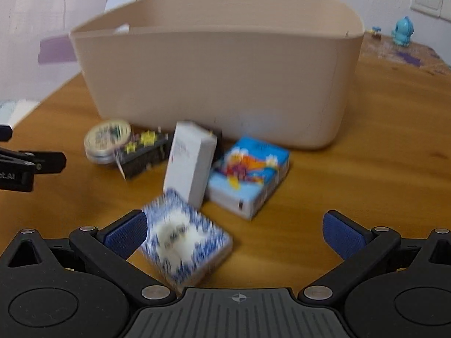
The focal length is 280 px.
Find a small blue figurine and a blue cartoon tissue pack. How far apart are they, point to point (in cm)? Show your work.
Small blue figurine: pixel (403, 31), depth ~ 51.2 cm
Blue cartoon tissue pack: pixel (250, 172), depth ~ 21.3 cm
Offset in the image plane ~ 47.5 cm
Depth offset = 51.2 - 21.3 = 29.9 cm
Total distance = sqrt(offset in the image plane**2 + depth offset**2) = sqrt(47.5**2 + 29.9**2) = 56.1 cm
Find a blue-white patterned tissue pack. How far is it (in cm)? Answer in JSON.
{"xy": [184, 243], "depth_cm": 16.6}
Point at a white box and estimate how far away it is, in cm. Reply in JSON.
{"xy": [194, 145], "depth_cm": 19.5}
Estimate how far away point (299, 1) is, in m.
0.34
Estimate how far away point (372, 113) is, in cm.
31.5
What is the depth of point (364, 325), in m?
0.04
